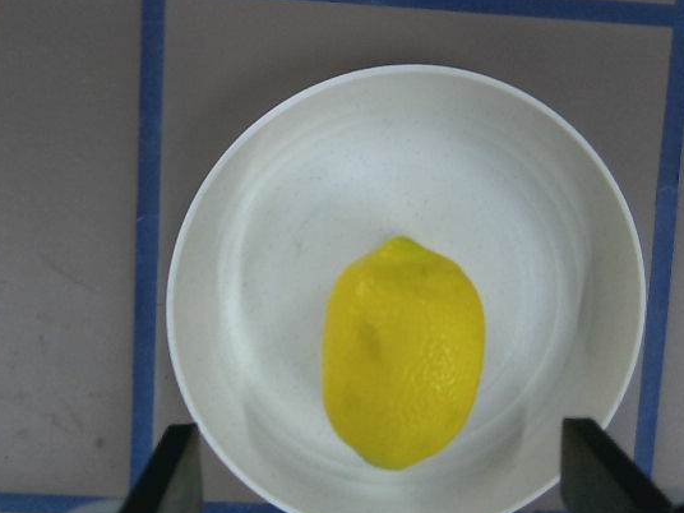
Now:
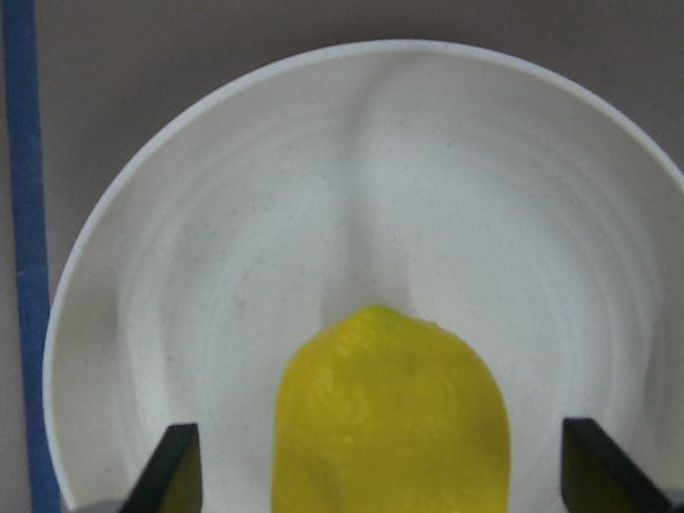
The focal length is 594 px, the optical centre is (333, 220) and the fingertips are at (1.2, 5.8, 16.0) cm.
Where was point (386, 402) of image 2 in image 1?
[409, 291]
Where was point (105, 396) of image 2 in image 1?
[201, 307]
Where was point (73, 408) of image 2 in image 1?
[182, 312]
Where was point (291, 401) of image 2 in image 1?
[344, 294]
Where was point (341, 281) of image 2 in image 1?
[370, 231]
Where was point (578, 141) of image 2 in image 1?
[536, 138]
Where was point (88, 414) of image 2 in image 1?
[190, 318]
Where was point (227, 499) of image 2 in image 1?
[280, 390]
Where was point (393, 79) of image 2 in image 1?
[414, 91]
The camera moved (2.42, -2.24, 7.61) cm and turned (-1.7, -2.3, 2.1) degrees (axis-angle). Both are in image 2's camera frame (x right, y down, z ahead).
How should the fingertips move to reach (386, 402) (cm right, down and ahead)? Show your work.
In image 1: (409, 291)
Lens distortion: small
Without the rotation = (409, 291) rotated by (1.7, 2.3, -2.1) degrees = (435, 270)
Disparity in y = 270 − 402 = -132 px
Pixels from centre = 270 − 220 = 50 px
Depth = (focal length × move down − pixels from centre × move ahead) ÷ disparity = (594 × (-2.24) − 50 × 7.61) ÷ (-132) = (-1330.56 − 380.5) ÷ (-132) = -1711.06 ÷ (-132) = 13.0 cm
Right of the camera = (x − centre x) × depth ÷ focal length = (386 − 333) × 13.0 ÷ 594 = 1.2 cm
Down from the camera = (y − centre y) × depth ÷ focal length = (402 − 220) × 13.0 ÷ 594 = 4.0 cm
From the fingertips = (right, down, depth) − fingertips = (1.2, 4.0, 13.0) − (1.2, 5.8, 16.0) = (0.0, -1.8, -3.0) cm
If I closed now, would that point be between the fingertips? no
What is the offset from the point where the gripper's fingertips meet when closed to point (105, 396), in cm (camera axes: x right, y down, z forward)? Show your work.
In image 1: (201, 307)
Lens distortion: small
Without the rotation = (201, 307) rotated by (1.7, 2.3, -2.1) degrees = (229, 293)
Disparity in x = 229 − 105 = 124 px
Pixels from centre = 229 − 333 = -104 px
Depth = (focal length × move right − pixels from centre × move ahead) ÷ disparity = (594 × 2.42 − (-104) × 7.61) ÷ 124 = (1437.48 − (-791.44)) ÷ 124 = 2228.92 ÷ 124 = 18.0 cm
Right of the camera = (x − centre x) × depth ÷ focal length = (105 − 333) × 18.0 ÷ 594 = -6.9 cm
Down from the camera = (y − centre y) × depth ÷ focal length = (396 − 220) × 18.0 ÷ 594 = 5.3 cm
From the fingertips = (right, down, depth) − fingertips = (-6.9, 5.3, 18.0) − (1.2, 5.8, 16.0) = (-8.1, -0.5, 2.0) cm
If I closed now, would that point be between the fingertips? no
